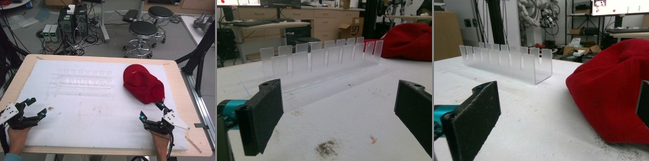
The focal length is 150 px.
Comparing the spot at column 539, row 61 and the spot at column 606, row 119, the smaller distance from the camera belongs to the spot at column 606, row 119.
The estimated depth of the cap near column 626, row 91 from the camera is 6.2 in.
Along the camera's viewing axis, the spot at column 610, row 58 is 9.0 in out.
The distance between the lens and the spot at column 577, row 51 is 71.0 in.
